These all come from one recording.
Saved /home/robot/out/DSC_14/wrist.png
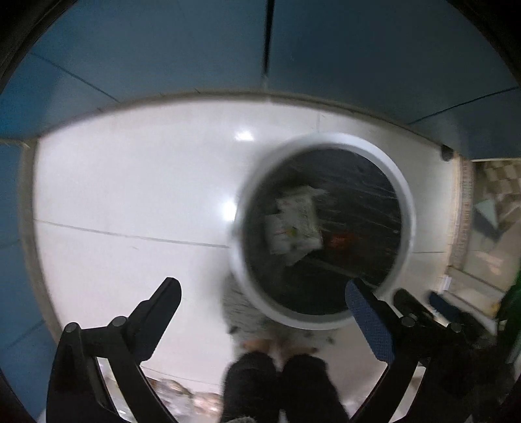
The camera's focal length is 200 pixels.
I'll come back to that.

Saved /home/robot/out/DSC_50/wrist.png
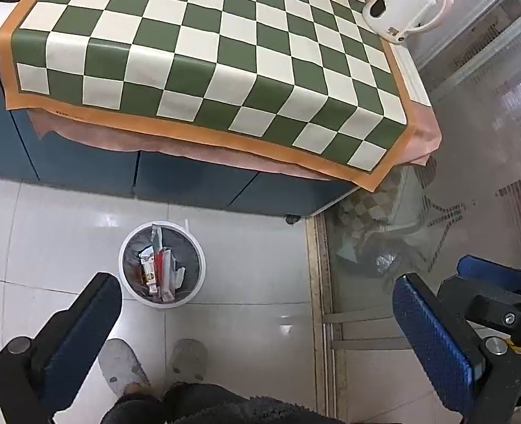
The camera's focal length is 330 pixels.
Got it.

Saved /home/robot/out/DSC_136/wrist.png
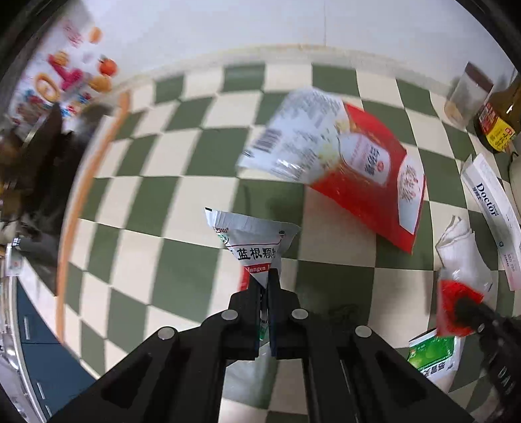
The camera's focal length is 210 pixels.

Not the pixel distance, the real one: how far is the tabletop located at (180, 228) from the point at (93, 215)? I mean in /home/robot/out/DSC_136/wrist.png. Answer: Roughly 7.2 inches.
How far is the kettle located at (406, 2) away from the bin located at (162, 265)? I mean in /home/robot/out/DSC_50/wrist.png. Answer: Roughly 38.1 inches.
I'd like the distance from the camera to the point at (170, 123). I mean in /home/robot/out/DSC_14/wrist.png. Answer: Roughly 17.4 inches.
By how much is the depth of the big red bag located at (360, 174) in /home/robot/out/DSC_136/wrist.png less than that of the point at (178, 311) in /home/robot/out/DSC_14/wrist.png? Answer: 12.9 inches.
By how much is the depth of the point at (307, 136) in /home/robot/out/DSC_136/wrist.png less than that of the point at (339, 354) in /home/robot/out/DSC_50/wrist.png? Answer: 42.6 inches.
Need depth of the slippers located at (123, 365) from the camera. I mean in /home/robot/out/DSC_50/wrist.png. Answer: Roughly 35.7 inches.
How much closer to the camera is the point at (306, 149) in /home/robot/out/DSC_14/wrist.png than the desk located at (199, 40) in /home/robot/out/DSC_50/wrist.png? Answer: 11.9 inches.
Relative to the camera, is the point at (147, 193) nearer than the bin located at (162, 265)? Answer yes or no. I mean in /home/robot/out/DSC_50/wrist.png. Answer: No.
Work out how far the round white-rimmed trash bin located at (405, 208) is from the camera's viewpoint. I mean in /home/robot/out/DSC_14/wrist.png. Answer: Roughly 8.4 inches.
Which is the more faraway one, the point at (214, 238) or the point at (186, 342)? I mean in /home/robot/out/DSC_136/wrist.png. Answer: The point at (214, 238).
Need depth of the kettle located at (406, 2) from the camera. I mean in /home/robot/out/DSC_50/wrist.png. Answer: Roughly 26.0 inches.
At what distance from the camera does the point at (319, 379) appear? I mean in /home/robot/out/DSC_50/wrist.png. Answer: Roughly 48.7 inches.
